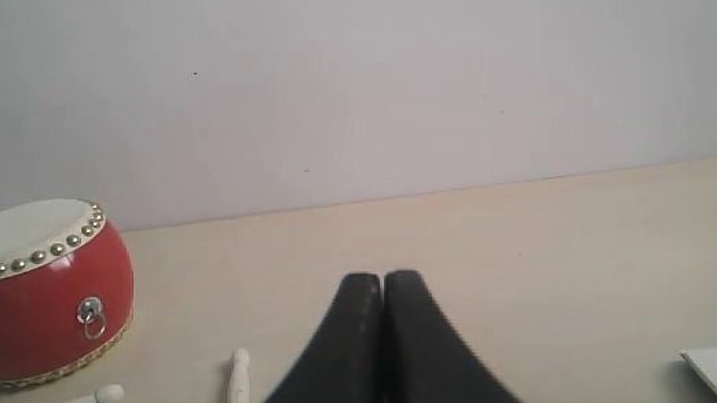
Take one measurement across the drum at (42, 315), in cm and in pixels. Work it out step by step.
True size: about 14.2 cm
Endpoints: (7, 209), (63, 376)
Apparent size = sqrt((63 - 7)^2 + (376 - 209)^2) = 176 px
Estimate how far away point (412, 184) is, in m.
0.708
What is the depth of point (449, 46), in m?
0.652
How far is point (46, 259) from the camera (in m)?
0.481
